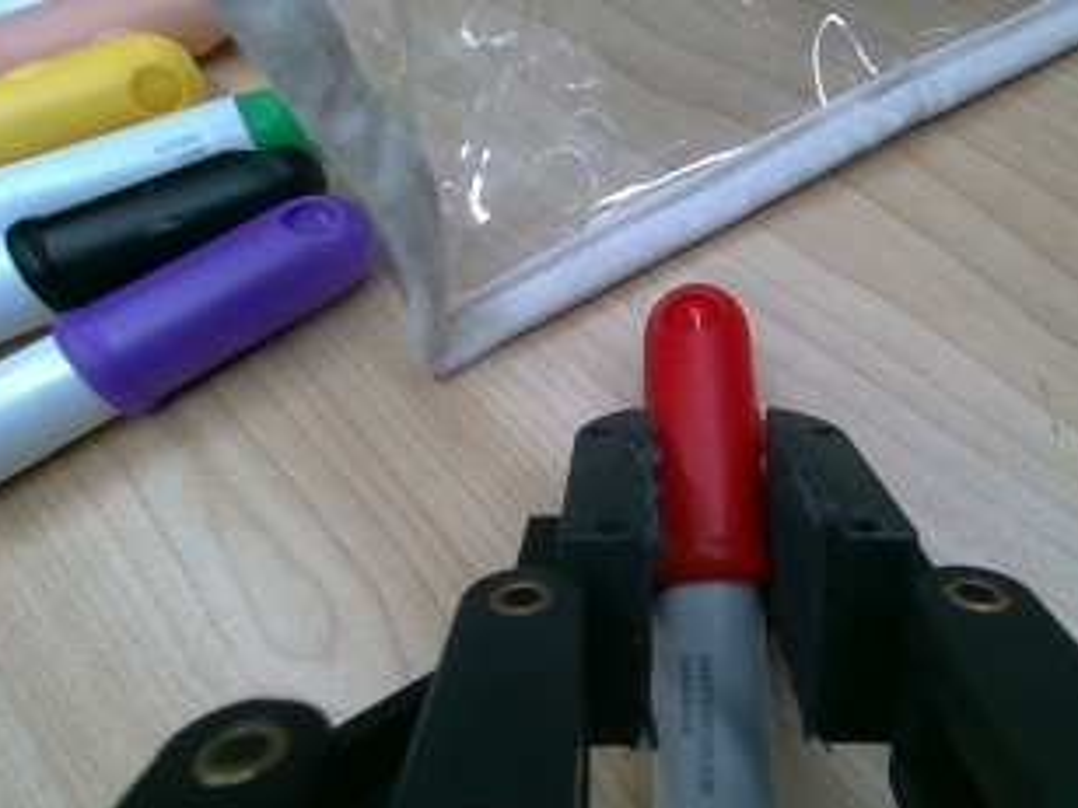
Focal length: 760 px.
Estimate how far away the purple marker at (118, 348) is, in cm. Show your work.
True size: about 1.7 cm
Opposite edges: (95, 302), (148, 405)
Size in the image = sqrt((148 - 95)^2 + (405 - 302)^2) = 116 px
Depth = focal length * true size / size in the image = 760 * 1.7 / 116 = 11.1 cm
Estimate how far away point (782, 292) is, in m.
0.132
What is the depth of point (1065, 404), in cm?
12.2
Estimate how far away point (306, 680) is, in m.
0.104
